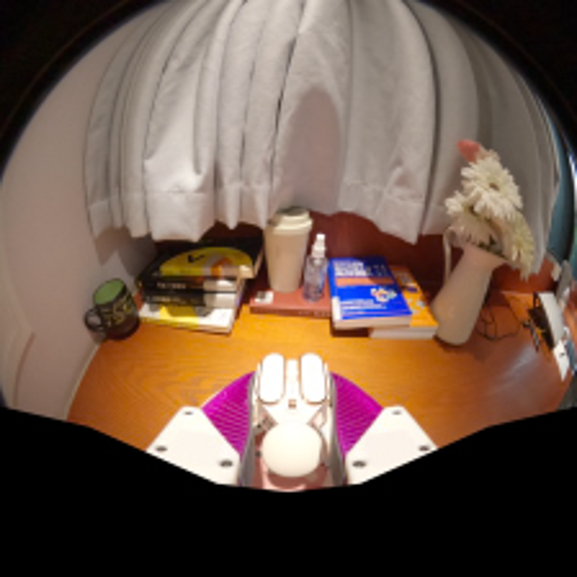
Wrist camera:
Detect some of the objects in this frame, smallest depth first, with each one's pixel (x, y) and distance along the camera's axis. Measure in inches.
1. dark green mug: [114, 315]; 12.9 in
2. white vase: [457, 310]; 14.0 in
3. white travel cup: [287, 235]; 15.1 in
4. yellow book: [423, 323]; 15.3 in
5. yellow book: [184, 318]; 15.8 in
6. clear spray bottle: [315, 269]; 16.1 in
7. black book: [217, 300]; 16.2 in
8. blue book: [364, 292]; 17.2 in
9. yellow book: [220, 258]; 17.5 in
10. red book: [264, 300]; 17.9 in

